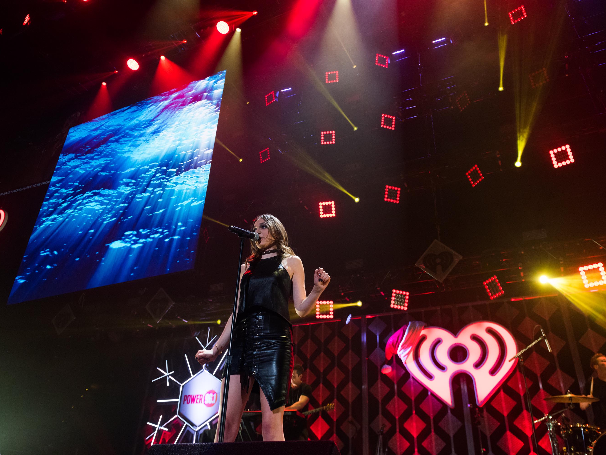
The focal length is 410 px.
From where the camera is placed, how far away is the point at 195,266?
799cm

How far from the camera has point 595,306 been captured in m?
6.32

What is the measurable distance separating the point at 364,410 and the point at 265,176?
15.0ft

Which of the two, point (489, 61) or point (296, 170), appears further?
point (296, 170)

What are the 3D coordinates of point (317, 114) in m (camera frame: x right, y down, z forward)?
(0.23, -1.78, 6.52)

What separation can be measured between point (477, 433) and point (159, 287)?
6.00 metres

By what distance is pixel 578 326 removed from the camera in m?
6.32

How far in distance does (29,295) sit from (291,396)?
3407 mm

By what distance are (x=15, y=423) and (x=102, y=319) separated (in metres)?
2.22

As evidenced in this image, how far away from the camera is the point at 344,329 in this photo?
25.7 ft

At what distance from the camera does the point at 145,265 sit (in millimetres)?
4400

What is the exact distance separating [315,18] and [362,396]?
237 inches

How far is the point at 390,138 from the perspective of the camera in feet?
23.1

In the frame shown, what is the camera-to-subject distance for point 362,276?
6.89 metres

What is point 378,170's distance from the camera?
630cm

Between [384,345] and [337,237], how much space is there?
212 cm

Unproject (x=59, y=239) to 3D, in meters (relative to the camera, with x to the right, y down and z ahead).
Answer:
(-3.04, 0.15, 5.19)

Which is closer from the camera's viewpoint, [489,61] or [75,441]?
[489,61]

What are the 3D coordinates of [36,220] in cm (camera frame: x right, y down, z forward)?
(-356, -9, 558)

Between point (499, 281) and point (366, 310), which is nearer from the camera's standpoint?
point (499, 281)

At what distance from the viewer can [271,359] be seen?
1.92 m
